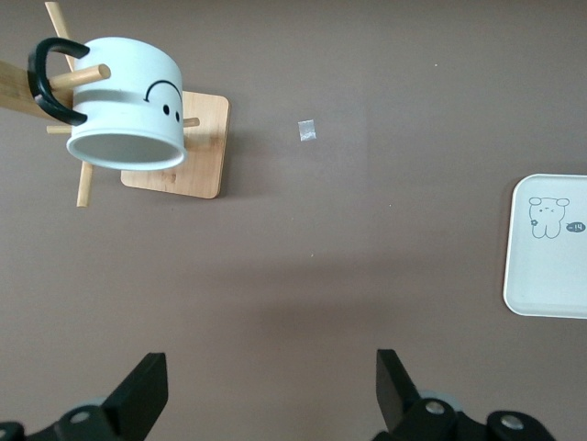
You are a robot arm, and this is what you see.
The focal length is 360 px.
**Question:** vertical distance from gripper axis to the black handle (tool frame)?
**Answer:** 15.0 cm up.

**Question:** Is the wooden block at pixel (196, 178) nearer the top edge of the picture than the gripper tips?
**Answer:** Yes.

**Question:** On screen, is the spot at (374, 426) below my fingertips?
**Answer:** Yes.

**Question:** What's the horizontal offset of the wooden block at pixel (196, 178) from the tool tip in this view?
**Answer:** 14.8 cm to the left.

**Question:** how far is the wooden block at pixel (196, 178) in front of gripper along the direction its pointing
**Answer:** Around 40.8 cm.

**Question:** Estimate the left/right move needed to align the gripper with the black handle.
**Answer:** 16.7 cm to the left.

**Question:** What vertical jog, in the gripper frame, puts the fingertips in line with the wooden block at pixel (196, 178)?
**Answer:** 9.9 cm up.

